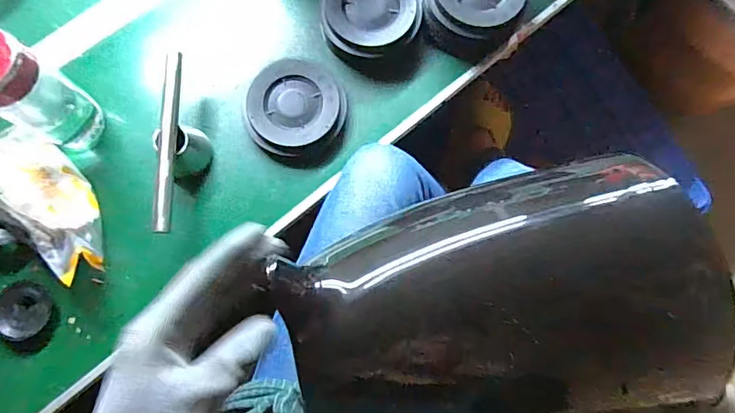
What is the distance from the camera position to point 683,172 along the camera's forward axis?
3.497 feet

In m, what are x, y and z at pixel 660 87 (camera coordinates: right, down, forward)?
(0.648, -0.268, 1.083)

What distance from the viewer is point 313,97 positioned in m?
0.576

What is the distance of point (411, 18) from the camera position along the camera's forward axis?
1.918ft

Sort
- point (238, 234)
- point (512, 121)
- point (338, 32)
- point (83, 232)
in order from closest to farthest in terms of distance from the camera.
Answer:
point (238, 234) < point (83, 232) < point (338, 32) < point (512, 121)

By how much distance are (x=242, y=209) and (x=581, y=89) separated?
2.564 feet

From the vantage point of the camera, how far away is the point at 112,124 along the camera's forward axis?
23.27 inches

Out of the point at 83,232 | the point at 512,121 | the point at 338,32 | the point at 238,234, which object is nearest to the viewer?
the point at 238,234

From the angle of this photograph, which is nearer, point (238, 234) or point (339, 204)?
point (238, 234)

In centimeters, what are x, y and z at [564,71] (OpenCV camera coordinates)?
(40.7, -28.3, 100.8)

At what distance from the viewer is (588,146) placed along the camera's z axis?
1036 mm

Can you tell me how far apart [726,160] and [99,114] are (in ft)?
5.248

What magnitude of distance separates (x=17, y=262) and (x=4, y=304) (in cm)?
4.7

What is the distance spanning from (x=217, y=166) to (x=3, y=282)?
26.5cm

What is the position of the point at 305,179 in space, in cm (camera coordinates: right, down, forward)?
(-7.7, -3.5, 59.2)

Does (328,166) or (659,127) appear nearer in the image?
(328,166)

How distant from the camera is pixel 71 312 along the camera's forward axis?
0.534 meters

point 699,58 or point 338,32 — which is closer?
point 338,32

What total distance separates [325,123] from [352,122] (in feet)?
0.130

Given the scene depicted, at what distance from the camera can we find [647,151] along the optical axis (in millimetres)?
1059

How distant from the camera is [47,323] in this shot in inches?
20.60

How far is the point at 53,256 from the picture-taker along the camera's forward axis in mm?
500

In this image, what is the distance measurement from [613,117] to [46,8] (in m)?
1.040
